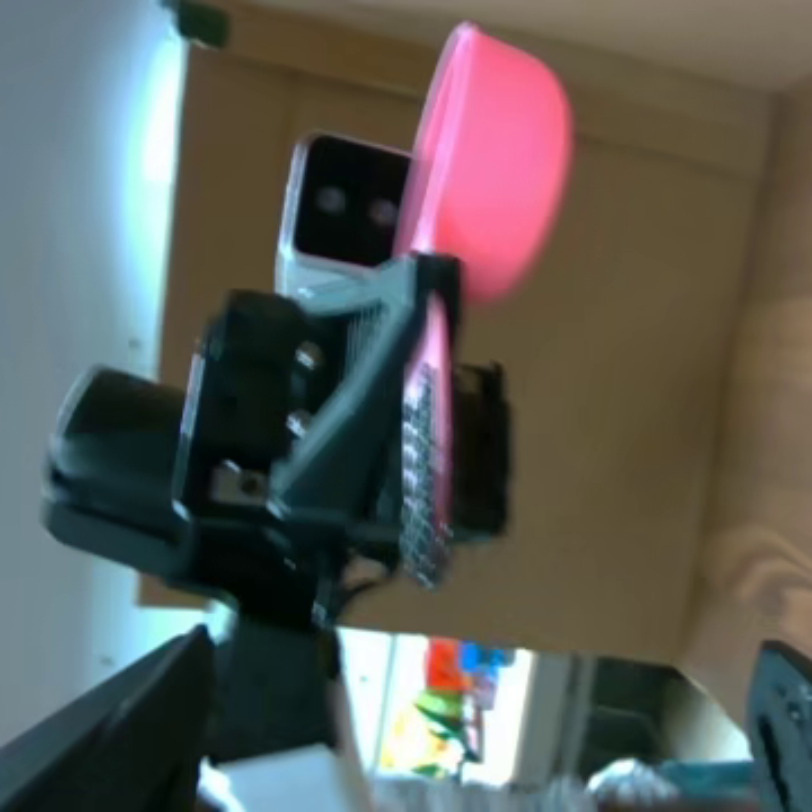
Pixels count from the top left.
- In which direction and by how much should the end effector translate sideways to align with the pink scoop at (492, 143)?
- Right by 0.2 cm
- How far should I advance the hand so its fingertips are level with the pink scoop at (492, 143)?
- 10.6 cm
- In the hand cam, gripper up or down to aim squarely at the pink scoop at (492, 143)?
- Up
